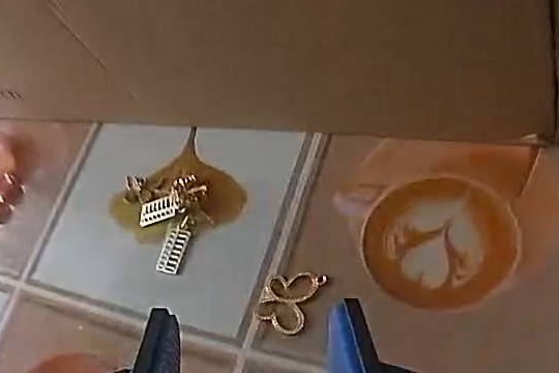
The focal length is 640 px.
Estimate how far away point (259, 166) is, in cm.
20.8
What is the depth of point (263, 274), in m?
0.187
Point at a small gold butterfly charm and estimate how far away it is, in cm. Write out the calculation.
Position in the image: (289, 300)
Edges: (273, 331), (301, 273)
Apparent span = √((301 − 273)² + (331 − 273)²) = 64 px
Physical span ≈ 1.8 cm
Depth = focal length × physical span / apparent span = 640 × 1.8 / 64 = 18.0 cm
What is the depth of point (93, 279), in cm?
21.3
